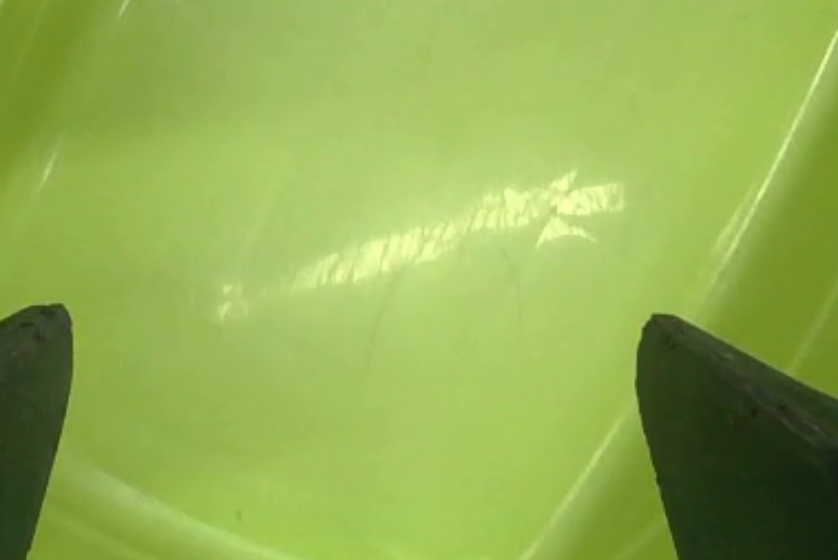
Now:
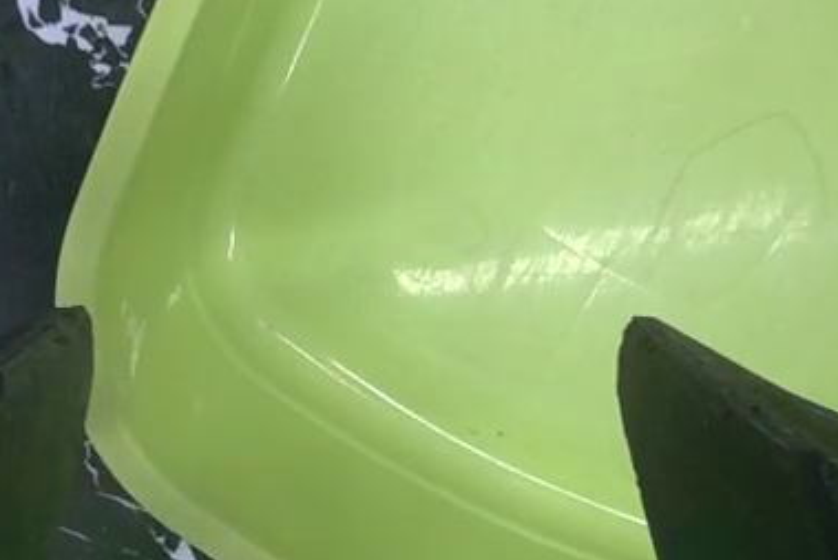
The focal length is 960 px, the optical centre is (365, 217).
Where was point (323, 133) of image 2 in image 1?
[63, 257]
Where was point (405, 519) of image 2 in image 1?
out of view
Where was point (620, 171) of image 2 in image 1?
[338, 281]
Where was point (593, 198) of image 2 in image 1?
[315, 305]
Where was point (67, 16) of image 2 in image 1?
out of view
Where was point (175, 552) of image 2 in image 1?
out of view
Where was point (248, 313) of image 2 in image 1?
out of view
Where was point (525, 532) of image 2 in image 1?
out of view
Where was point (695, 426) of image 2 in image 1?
on the gripper
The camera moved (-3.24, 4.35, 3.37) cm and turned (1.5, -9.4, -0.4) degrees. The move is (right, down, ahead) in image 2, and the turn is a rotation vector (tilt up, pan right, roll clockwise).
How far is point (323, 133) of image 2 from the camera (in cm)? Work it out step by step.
Match in image 1: (63, 257)
Lens distortion: small
Corrected for the turn = (63, 257) rotated by (-1.5, 9.4, 0.4) degrees = (228, 279)
Parallax in y = 279 − 133 = 146 px
Pixels from centre = 279 − 217 = 62 px
Depth = (focal length × move down − pixels from centre × move ahead) / parallax = (960 × 4.35 − 62 × 3.37) / 146 = (4176 − 208.94) / 146 = 3967.06 / 146 = 27.2 cm
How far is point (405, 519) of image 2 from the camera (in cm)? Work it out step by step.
Match in image 1: out of view, so can't triangulate
Depth by eye ≈ 25.9 cm
